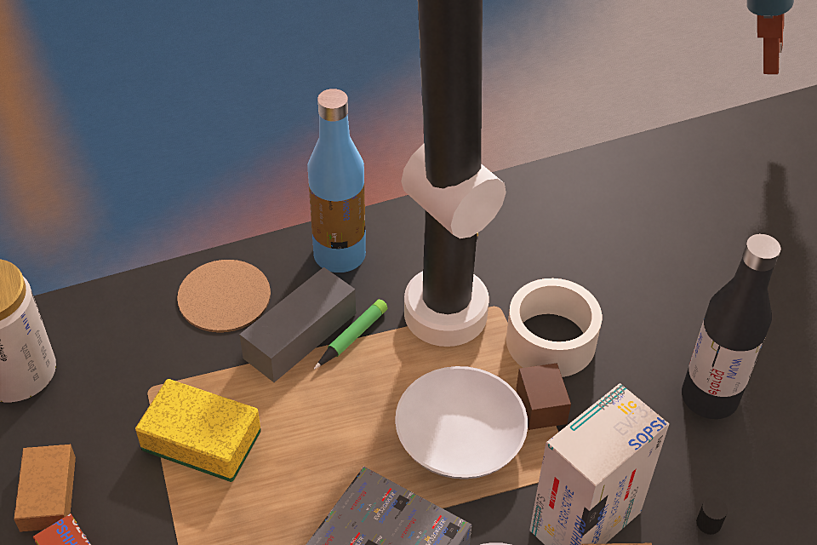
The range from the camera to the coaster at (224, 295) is 130.4 centimetres.
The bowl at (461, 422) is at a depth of 119.7 centimetres.
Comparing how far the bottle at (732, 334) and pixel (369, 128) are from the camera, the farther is pixel (369, 128).
